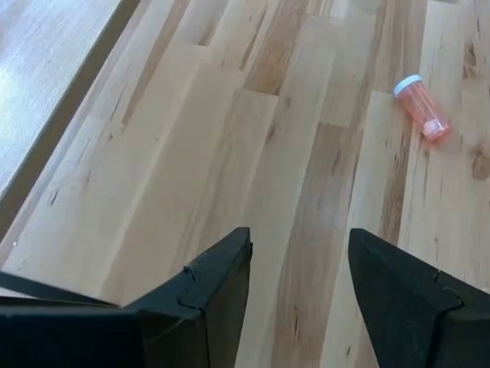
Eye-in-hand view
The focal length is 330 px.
What is the separation between the fingertips and the pink bottle, in m? Round it.
~0.25 m.

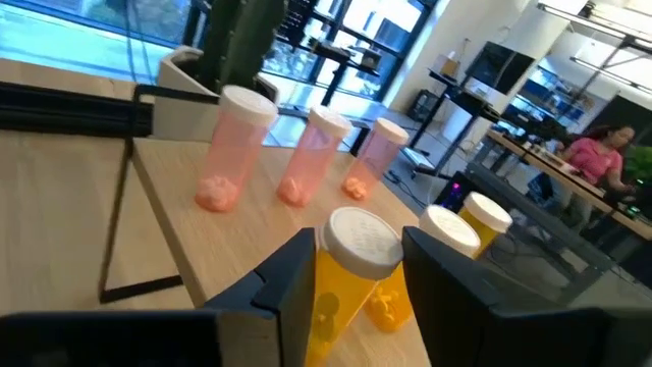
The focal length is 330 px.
What is the separation between the fingertips and the orange bottle seen at <341, 291>, in m? Round it.
~0.02 m.

